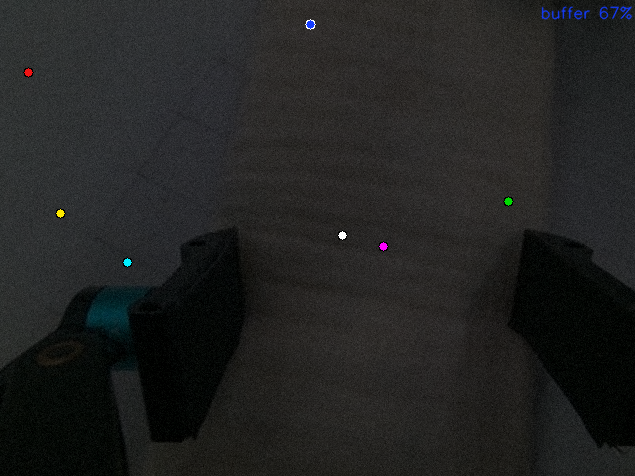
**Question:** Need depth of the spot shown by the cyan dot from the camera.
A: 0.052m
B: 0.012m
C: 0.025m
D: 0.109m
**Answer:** D

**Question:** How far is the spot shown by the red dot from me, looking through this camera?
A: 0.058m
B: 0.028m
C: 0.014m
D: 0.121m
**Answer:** D

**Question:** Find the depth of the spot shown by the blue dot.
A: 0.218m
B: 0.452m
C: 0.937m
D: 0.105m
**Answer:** D

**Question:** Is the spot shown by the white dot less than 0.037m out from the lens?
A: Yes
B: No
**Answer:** B

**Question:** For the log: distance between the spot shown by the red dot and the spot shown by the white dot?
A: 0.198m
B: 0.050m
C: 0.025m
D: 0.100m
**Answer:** D

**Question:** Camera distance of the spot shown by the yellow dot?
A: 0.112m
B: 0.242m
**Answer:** A

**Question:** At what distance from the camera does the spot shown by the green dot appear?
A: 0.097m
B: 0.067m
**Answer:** A

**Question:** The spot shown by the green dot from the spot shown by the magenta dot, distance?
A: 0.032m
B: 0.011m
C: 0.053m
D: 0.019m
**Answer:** A

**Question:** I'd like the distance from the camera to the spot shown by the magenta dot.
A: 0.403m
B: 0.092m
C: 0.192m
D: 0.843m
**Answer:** B

